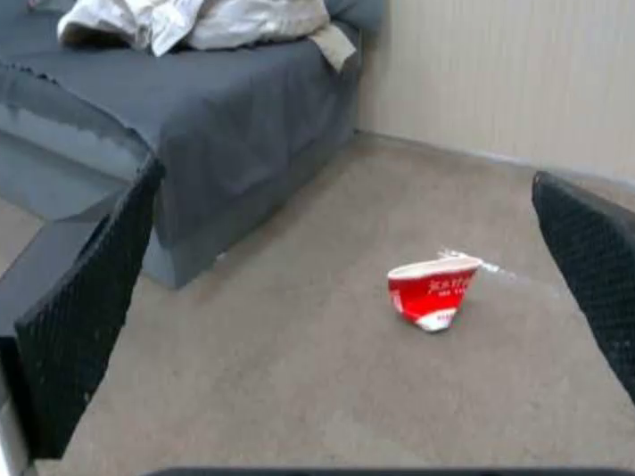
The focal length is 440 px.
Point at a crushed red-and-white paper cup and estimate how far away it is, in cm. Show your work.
Location: (432, 291)
Endpoints: (401, 265), (462, 300)
Span in the image = √((462 - 401)² + (300 - 265)²) = 70 px
Real span ≈ 11.2 cm
Distance from the camera = focal length × real span / span in the image = 440 × 11.2 / 70 = 70.4 cm
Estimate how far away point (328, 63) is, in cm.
106.3
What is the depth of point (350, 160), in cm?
124.7
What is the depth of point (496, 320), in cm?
74.0
